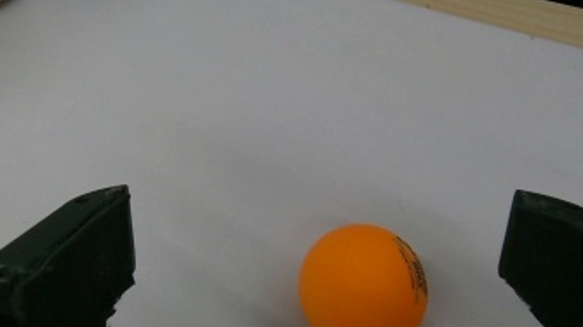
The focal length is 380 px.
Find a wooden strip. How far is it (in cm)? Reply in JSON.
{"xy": [467, 2], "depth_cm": 25.3}
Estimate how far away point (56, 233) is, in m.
0.06
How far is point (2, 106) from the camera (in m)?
0.20
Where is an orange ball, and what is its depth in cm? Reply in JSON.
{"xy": [362, 291], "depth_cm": 10.9}
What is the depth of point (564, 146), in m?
0.17
